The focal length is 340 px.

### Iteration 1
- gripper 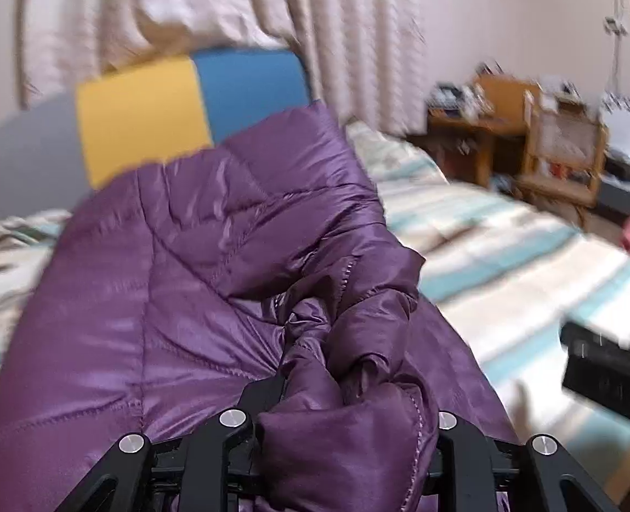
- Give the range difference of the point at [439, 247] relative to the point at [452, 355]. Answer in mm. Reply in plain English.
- Around 179 millimetres deeper.
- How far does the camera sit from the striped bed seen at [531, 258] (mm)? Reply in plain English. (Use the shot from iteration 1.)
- Somewhere near 363 millimetres.

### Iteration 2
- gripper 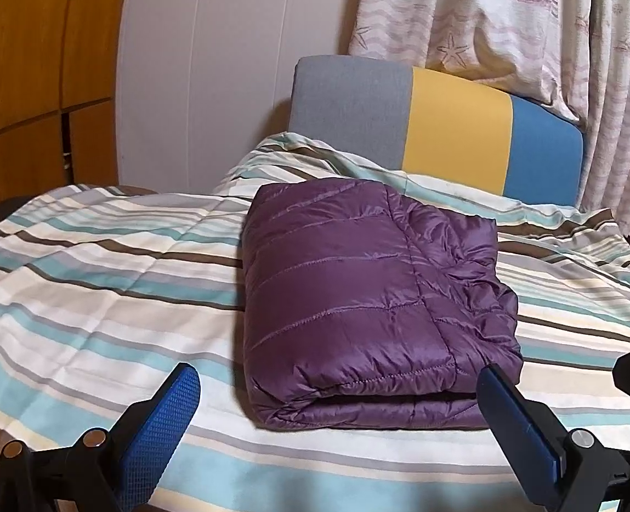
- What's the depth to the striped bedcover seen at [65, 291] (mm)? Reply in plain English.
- I'd estimate 336 millimetres.
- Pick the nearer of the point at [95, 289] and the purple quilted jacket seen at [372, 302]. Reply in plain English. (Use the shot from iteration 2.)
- The nearer one is the purple quilted jacket seen at [372, 302].
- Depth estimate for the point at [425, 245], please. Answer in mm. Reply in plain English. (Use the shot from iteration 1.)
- Somewhere near 401 millimetres.
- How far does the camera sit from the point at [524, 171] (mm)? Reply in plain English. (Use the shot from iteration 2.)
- It's roughly 1036 millimetres from the lens.
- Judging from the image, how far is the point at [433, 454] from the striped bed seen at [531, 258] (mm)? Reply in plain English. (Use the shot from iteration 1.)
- Around 386 millimetres, point to point.
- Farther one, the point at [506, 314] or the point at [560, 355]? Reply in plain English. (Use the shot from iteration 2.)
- My answer is the point at [560, 355].
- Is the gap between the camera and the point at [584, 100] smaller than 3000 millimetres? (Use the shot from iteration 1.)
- yes
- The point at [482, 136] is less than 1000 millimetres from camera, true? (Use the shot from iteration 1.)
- no
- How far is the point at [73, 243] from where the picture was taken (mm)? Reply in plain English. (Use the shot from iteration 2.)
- It's roughly 417 millimetres from the lens.
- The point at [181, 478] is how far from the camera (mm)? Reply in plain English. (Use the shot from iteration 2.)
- 185 millimetres, roughly.
